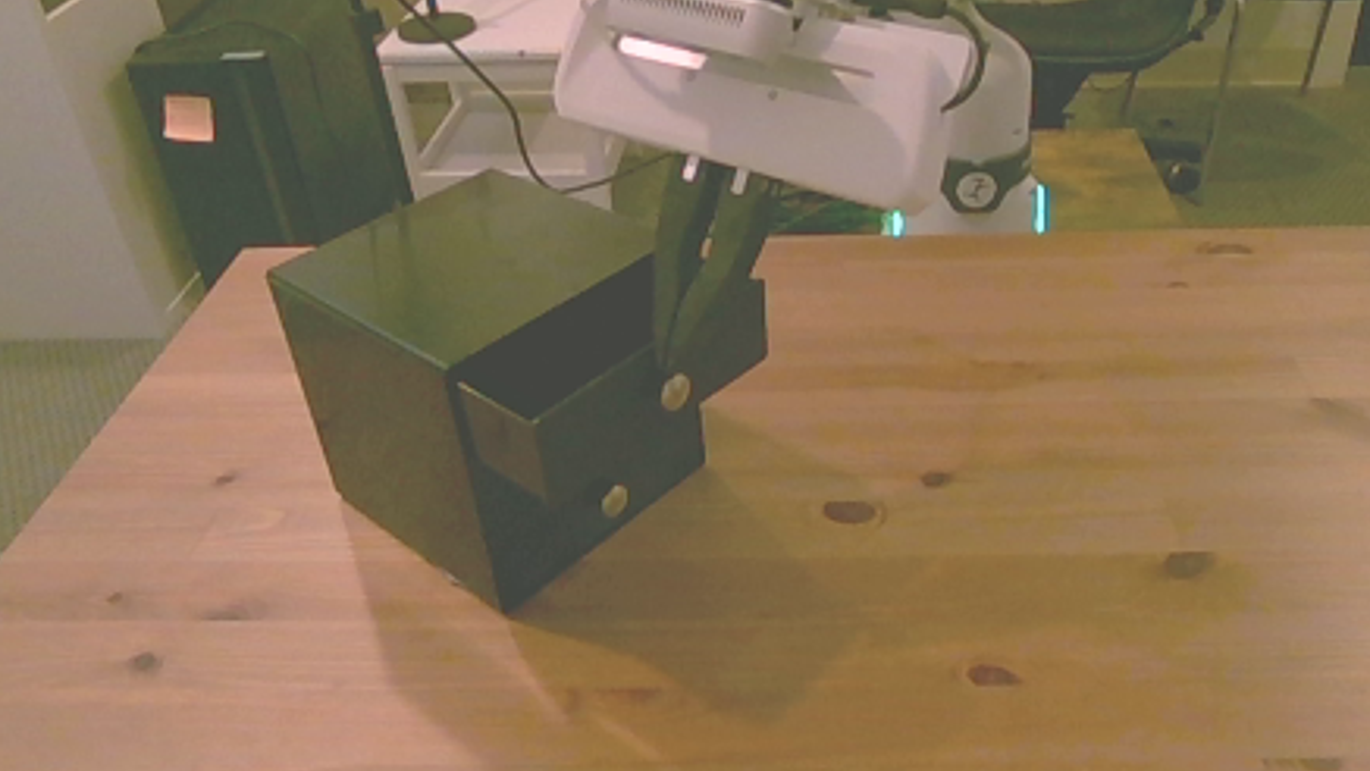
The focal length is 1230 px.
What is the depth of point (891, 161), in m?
0.52
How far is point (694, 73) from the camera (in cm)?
56.7
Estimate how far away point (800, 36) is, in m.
0.54
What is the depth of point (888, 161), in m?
0.52
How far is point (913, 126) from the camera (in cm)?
51.6
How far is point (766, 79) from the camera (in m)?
0.55
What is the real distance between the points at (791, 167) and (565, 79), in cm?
13.4
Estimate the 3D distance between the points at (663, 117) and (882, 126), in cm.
11.2
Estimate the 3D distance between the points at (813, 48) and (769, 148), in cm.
4.8
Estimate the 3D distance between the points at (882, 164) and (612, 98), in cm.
14.6
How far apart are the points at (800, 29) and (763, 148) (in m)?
0.06
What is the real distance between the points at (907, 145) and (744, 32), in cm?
9.9
